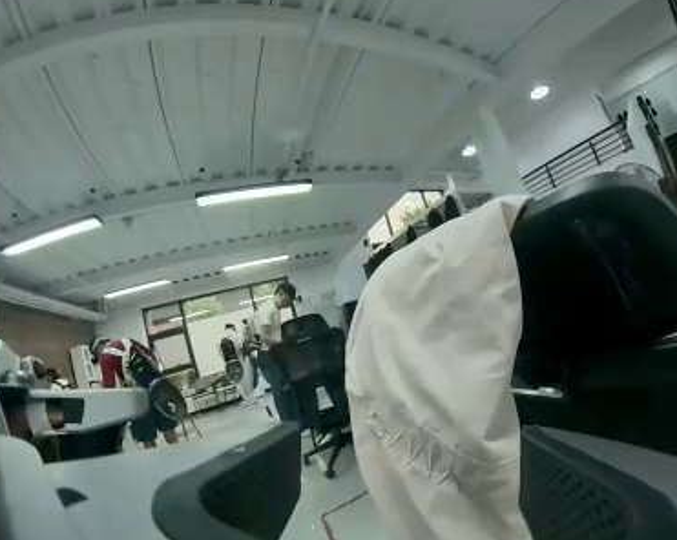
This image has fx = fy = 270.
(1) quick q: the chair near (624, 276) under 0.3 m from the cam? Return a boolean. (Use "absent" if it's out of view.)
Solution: true
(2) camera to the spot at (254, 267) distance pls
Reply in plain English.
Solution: 5.0 m.
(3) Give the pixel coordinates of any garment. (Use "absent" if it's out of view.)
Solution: (444, 413)
